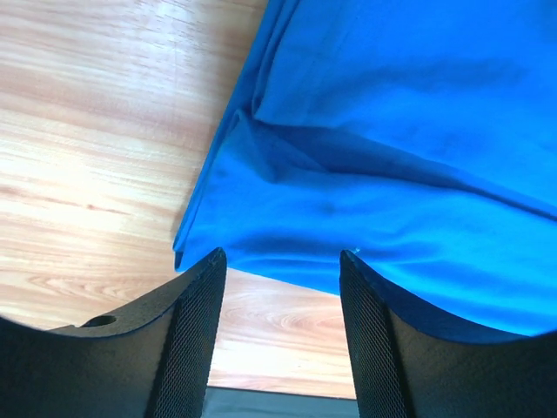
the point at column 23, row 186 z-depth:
16.2cm.
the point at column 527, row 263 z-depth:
20.7cm.
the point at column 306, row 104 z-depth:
12.8cm.
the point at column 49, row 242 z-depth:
19.1cm.
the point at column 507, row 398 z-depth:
4.3cm.
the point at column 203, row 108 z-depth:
13.5cm.
